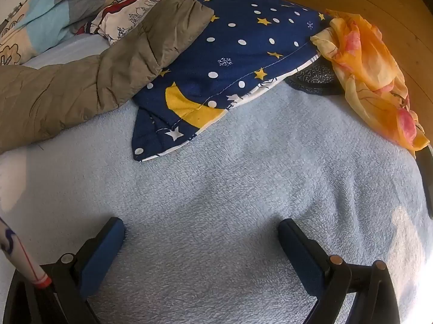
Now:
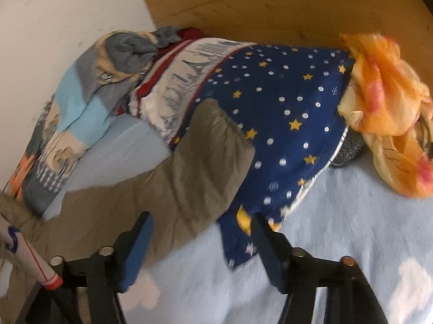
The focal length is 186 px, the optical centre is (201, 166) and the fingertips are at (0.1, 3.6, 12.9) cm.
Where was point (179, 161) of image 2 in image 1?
[120, 46]
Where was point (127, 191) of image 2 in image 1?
[49, 72]
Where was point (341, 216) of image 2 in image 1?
[310, 129]
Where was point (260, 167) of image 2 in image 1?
[213, 41]
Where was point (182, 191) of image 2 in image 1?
[108, 65]
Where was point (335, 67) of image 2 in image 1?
[315, 13]
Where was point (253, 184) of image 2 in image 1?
[199, 57]
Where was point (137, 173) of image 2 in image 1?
[68, 61]
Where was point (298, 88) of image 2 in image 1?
[273, 7]
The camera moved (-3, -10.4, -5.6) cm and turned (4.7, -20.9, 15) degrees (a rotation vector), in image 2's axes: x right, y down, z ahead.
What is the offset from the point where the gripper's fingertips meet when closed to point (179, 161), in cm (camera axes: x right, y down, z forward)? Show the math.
Same point in image 1: (120, 46)
Lens distortion: too large to triangulate
Depth ≈ 28.0 cm
Right of the camera = (x - centre x) × depth / focal length = (179 - 201) × 28.0 / 186 = -3.3 cm
Down from the camera = (y - centre y) × depth / focal length = (161 - 166) × 28.0 / 186 = -0.8 cm
Offset = (right, down, depth) - fingertips = (-3.3, -0.8, 28.0) - (0.1, 3.6, 12.9) = (-3.4, -4.4, 15.1) cm
Would the fingertips close on that exact spot? no
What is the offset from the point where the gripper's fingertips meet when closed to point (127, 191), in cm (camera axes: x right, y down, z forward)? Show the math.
Same point in image 1: (49, 72)
Lens distortion: too large to triangulate
Depth ≈ 29.0 cm
Right of the camera ≈ -12.3 cm
Down from the camera ≈ 4.3 cm
Offset = (right, down, depth) - fingertips = (-12.3, 4.3, 29.0) - (0.1, 3.6, 12.9) = (-12.4, 0.7, 16.1) cm
Would the fingertips close on that exact spot? no
